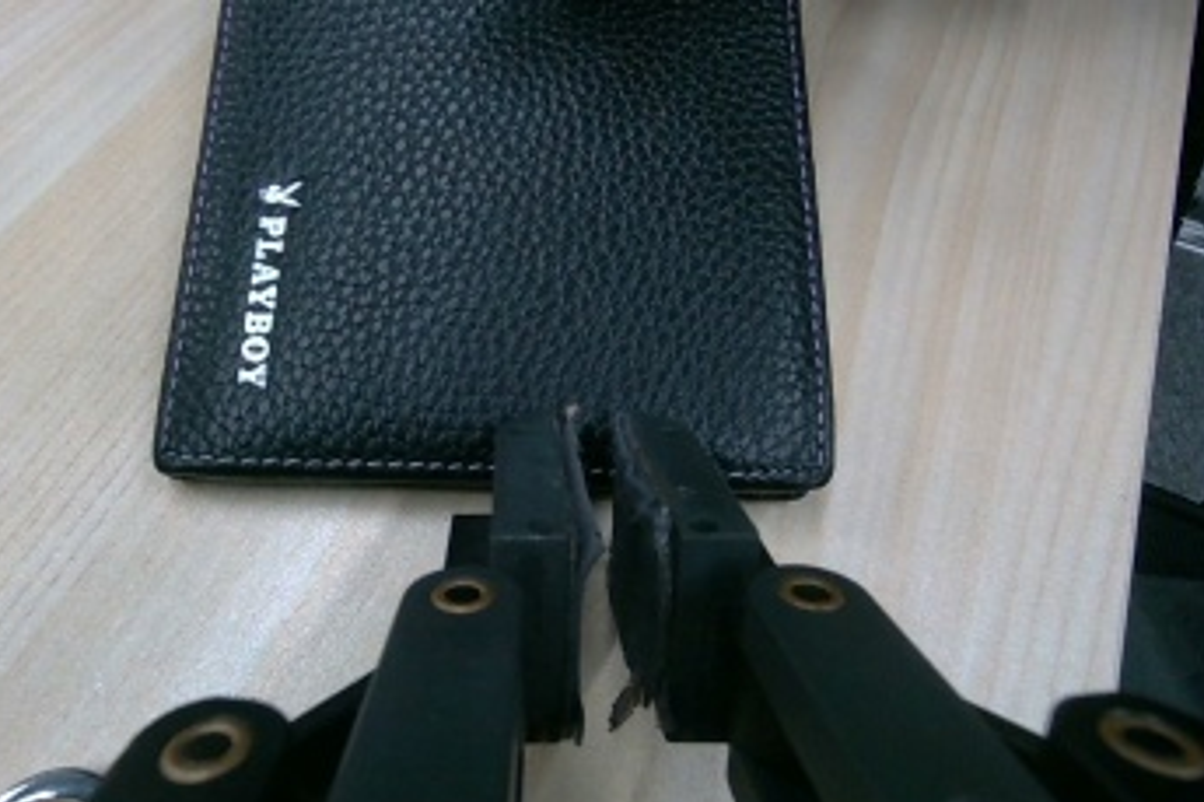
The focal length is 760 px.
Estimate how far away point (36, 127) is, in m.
0.14
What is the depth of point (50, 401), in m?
0.12
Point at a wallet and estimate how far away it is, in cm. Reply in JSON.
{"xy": [505, 218], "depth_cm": 10.6}
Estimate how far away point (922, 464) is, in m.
0.12
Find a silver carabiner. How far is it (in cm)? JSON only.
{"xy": [57, 789], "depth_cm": 9.3}
